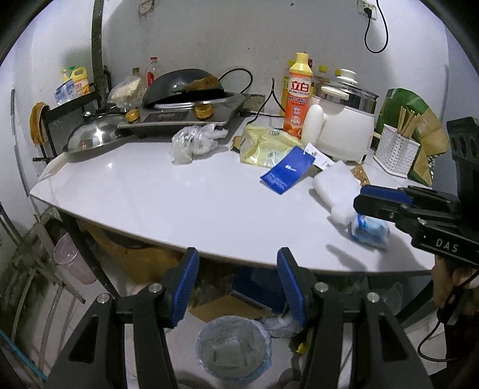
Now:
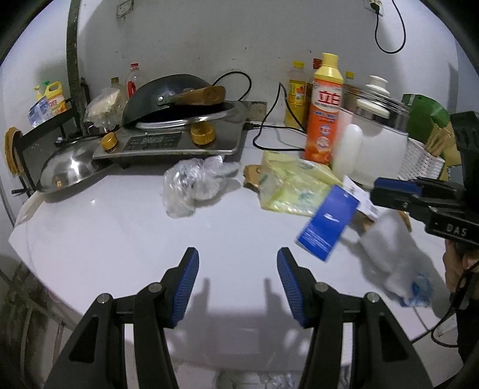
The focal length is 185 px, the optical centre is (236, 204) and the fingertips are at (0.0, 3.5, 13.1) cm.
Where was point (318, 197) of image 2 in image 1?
[282, 155]
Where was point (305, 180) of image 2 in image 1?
[274, 144]
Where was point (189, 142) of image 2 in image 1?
[193, 117]
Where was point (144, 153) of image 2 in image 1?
[159, 124]
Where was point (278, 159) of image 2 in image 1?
[254, 128]
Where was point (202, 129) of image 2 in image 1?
[203, 107]
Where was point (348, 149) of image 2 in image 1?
[312, 123]
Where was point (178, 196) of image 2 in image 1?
[181, 146]
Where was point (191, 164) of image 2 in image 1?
[192, 128]
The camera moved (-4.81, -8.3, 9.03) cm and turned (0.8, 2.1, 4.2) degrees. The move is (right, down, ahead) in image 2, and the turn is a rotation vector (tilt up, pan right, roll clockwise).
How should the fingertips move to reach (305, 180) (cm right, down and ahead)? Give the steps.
Match in image 1: (274, 144)
Lens distortion: small
With the camera's turn undone = (274, 144) rotated by (-0.8, -2.1, -4.2) degrees = (262, 145)
Shift in x = 262 - 305 = -43 px
Pixels from centre = 262 - 236 = 26 px
Depth = (focal length * move right - pixels from centre * move ahead) / shift = (185 * (-4.81) - 26 * 9.03) / (-43) = (-889.85 - 234.78) / (-43) = -1124.63 / (-43) = 26.2 cm
Right of the camera: about 10.4 cm
Down from the camera: about -3.5 cm
From the fingertips = (right, down, depth) - fingertips = (10.4, -3.5, 26.2) - (0.0, 3.5, 13.1) = (10.4, -7.0, 13.1) cm
Would the fingertips close on that exact spot? no
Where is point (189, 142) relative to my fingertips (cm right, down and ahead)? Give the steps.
Match in image 1: (193, 117)
Lens distortion: too large to triangulate
Estimated depth: about 29.1 cm
Right of the camera: about -7.9 cm
Down from the camera: about -10.4 cm
From the fingertips = (right, down, depth) - fingertips = (-7.9, -10.4, 29.1) - (0.0, 3.5, 13.1) = (-7.9, -13.9, 16.0) cm
Would the fingertips close on that exact spot? no
